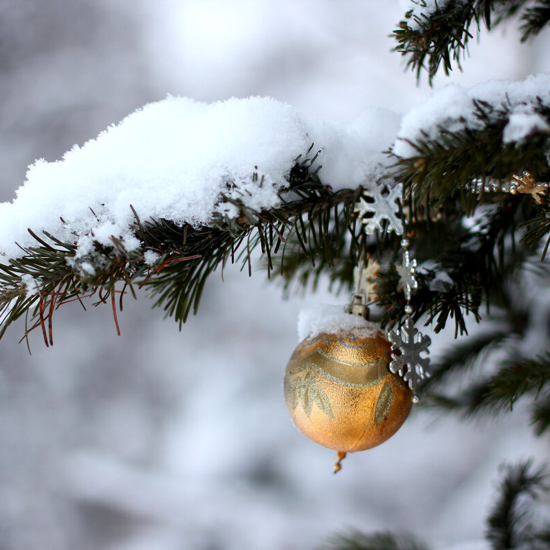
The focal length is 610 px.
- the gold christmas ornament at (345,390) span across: 60 millimetres
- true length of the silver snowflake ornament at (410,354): 40 millimetres
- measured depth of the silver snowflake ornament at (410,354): 291 millimetres
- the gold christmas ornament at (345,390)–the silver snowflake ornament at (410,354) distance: 36 millimetres
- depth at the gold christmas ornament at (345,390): 289 millimetres
